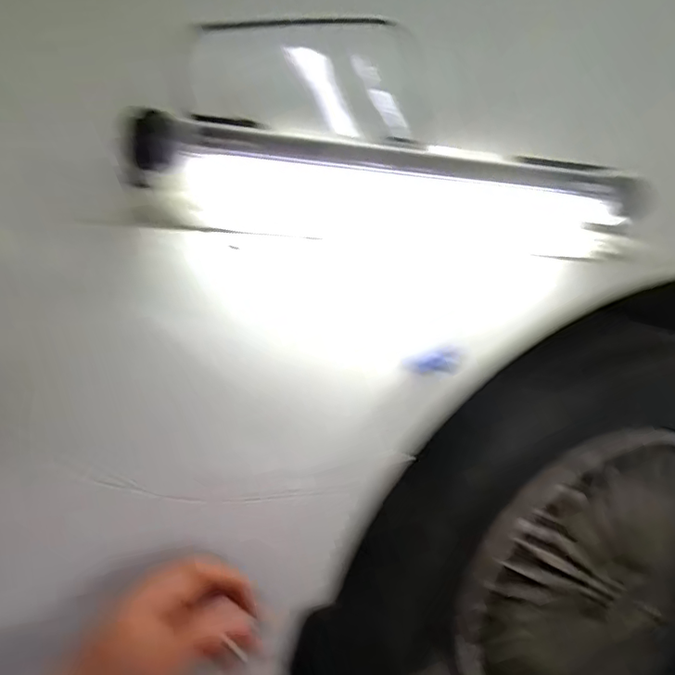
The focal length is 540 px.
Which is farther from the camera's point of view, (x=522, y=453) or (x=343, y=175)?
(x=522, y=453)

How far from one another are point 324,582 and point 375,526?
0.297 ft

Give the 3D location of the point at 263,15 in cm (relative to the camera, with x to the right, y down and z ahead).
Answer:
(-4.9, -21.5, 36.1)

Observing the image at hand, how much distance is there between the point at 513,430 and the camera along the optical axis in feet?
1.880

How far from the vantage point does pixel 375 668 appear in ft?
1.912

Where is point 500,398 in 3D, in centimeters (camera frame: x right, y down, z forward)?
(17.2, 6.4, 56.9)

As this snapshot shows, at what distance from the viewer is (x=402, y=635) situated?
1.897 feet

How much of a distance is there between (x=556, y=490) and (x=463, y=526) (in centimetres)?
12.3

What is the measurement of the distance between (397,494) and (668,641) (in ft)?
1.661

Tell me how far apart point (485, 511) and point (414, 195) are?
1.217 feet

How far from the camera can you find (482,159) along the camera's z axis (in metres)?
0.417

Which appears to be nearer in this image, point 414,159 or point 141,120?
point 141,120

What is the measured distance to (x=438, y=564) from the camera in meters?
0.581

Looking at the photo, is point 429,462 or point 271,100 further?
point 429,462

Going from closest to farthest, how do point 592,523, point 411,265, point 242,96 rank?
point 411,265 < point 242,96 < point 592,523

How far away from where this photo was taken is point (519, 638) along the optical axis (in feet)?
2.118

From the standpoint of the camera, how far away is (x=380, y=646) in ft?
1.901

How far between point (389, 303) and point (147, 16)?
26.5 centimetres

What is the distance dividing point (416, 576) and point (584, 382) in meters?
0.273

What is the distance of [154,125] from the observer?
0.348 m

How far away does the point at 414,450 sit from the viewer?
1.601 ft

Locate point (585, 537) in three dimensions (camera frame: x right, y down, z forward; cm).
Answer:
(29.6, 23.8, 64.4)

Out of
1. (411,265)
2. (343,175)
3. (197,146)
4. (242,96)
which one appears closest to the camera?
(197,146)
